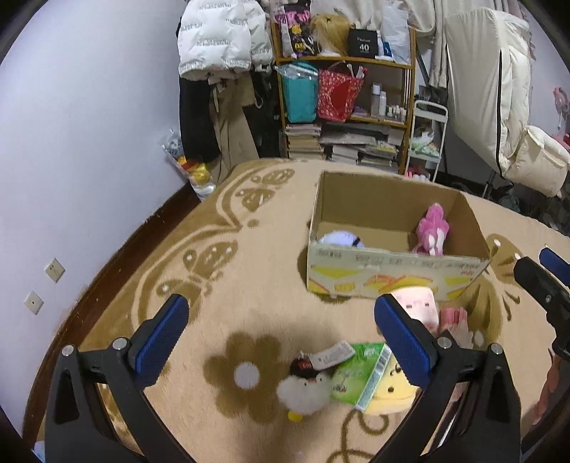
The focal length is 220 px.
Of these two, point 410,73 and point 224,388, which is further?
point 410,73

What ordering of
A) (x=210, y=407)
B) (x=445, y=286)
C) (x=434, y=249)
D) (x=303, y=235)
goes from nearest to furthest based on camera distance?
(x=210, y=407) < (x=445, y=286) < (x=434, y=249) < (x=303, y=235)

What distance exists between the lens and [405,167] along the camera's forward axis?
1050mm

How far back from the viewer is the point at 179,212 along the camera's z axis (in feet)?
4.243

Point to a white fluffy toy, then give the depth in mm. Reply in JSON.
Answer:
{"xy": [303, 390], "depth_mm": 182}

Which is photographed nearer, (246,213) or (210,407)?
(210,407)

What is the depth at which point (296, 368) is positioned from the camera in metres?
0.207

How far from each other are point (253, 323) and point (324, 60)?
1145 millimetres

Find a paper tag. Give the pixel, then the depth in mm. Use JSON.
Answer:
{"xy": [335, 354], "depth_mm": 228}

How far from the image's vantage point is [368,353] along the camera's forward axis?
0.196m

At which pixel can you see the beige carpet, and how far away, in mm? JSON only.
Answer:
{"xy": [249, 256], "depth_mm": 364}

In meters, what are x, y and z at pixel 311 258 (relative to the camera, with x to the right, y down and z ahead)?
(0.033, 0.028, 0.243)

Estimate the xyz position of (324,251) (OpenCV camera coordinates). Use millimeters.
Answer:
(45, 20, 228)

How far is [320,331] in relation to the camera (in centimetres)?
26.7

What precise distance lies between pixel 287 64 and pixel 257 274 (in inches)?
41.55

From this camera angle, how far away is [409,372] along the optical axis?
0.061 metres

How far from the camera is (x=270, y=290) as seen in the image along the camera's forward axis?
31.7cm

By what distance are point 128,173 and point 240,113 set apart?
667mm

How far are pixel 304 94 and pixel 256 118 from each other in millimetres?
329

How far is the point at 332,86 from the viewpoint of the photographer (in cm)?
84.6
